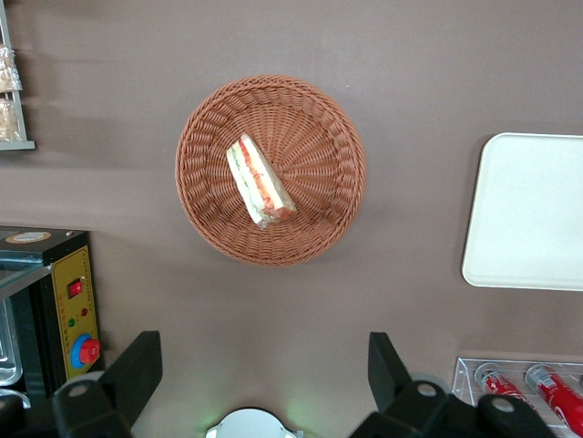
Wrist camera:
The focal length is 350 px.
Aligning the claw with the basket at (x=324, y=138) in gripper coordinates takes 63mm to the right and 120mm up.
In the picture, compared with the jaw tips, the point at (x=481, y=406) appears lower.
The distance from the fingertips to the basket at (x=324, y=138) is 445mm.
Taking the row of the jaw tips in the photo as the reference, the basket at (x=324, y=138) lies above it.
